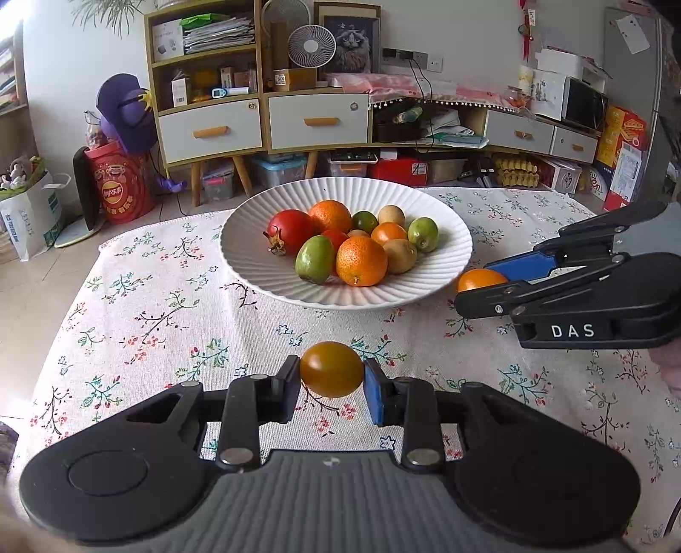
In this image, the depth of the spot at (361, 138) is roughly 41.6 inches.
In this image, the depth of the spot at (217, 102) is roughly 33.7 inches.
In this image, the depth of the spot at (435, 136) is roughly 42.8 inches.
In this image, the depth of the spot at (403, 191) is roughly 12.1 inches.
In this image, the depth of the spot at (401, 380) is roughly 4.3 inches.
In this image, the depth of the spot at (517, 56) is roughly 42.5 inches.
